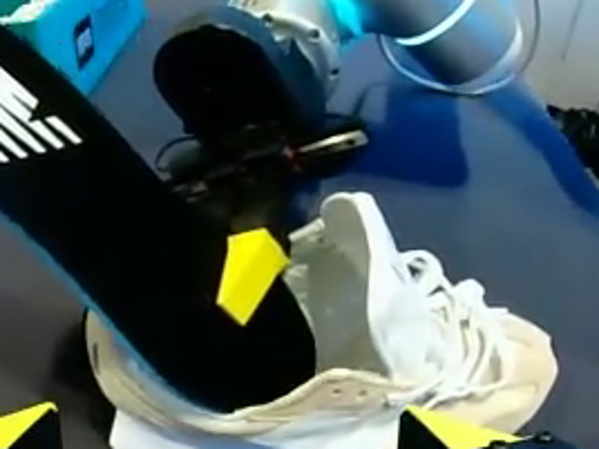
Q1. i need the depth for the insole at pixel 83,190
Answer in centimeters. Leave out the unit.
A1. 14.8

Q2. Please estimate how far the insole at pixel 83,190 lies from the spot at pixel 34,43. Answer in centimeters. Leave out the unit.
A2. 31.9

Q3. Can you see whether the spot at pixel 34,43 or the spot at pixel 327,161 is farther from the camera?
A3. spot at pixel 34,43

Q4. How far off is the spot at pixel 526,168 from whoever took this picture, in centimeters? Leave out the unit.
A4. 52.2

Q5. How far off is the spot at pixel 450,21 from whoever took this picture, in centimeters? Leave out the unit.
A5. 33.7

